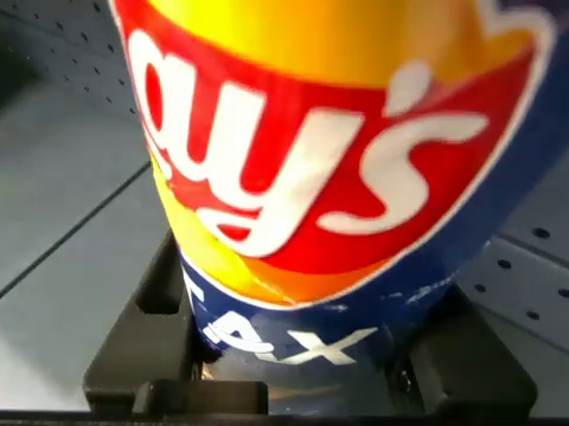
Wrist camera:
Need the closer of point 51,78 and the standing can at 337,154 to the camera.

The standing can at 337,154

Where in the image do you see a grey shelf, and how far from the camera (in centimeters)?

6,225, 22 centimeters

